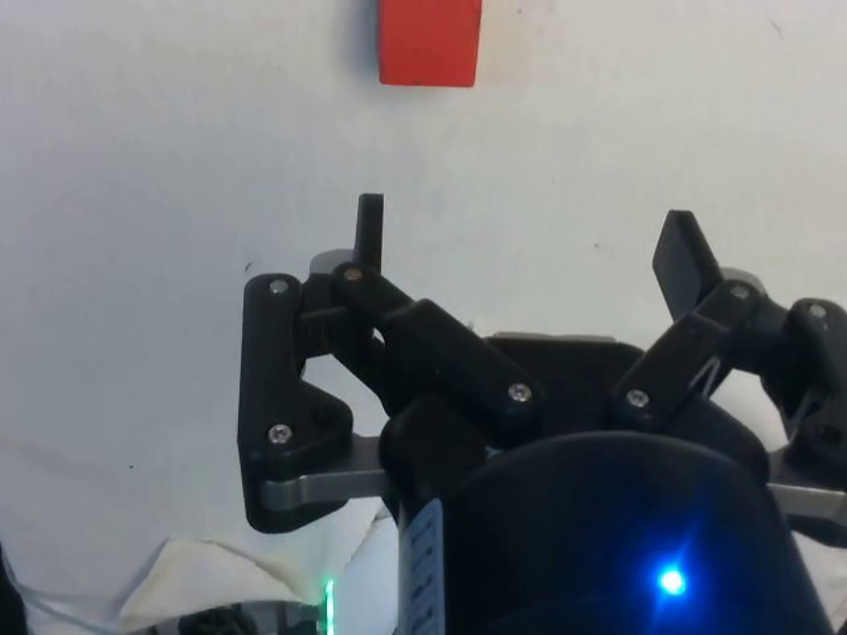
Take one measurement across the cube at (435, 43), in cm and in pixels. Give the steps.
Real size ≈ 5.0 cm
Edge pixels: (375, 43), (478, 43)
Apparent size = 478 - 375 = 103 px
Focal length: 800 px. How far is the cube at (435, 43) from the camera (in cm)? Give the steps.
Depth = focal length * real size / apparent size = 800 * 5.0 / 103 = 38.8 cm
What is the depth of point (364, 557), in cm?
67.7
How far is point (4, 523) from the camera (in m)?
0.653
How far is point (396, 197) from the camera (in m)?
0.500
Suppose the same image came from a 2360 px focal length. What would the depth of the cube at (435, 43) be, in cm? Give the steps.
Depth = focal length * real size / apparent size = 2360 * 5.0 / 103 = 114.6 cm
